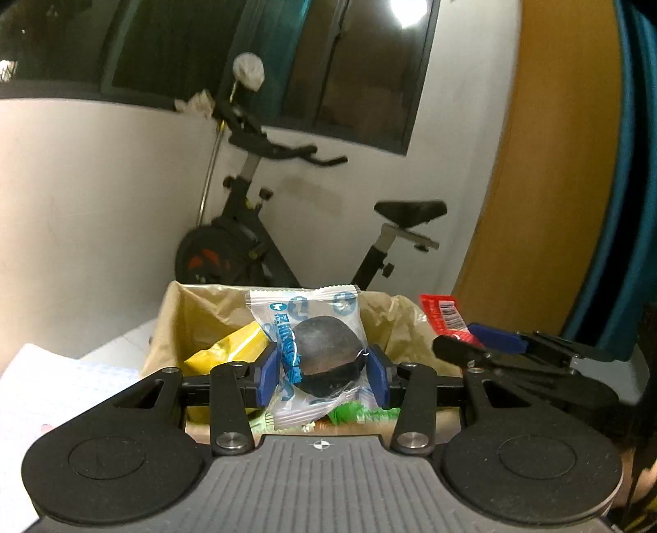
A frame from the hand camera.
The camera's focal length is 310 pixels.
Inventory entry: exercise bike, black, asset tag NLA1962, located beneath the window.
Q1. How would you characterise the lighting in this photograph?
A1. Indoor lighting, with a bright reflection in the window

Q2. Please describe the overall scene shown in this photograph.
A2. A black gripper holds a clear packet with blue and white printing and a dark round item inside, above a tan-lined container holding other colourful packets. Behind it, an exercise bike stands against a white wall beneath a dark window. An orange-brown panel and a teal curtain are visible on the right.

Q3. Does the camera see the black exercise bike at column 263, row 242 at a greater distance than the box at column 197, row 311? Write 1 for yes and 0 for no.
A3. 1

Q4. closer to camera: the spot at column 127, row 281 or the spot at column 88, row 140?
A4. the spot at column 88, row 140

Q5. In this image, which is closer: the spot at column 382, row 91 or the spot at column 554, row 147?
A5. the spot at column 554, row 147

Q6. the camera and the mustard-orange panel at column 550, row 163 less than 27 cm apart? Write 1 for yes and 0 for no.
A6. 0

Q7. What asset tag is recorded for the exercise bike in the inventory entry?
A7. The recorded asset tag is NLA1962.

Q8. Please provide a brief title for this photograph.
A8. Gripper Holding a Packaged Item Indoors

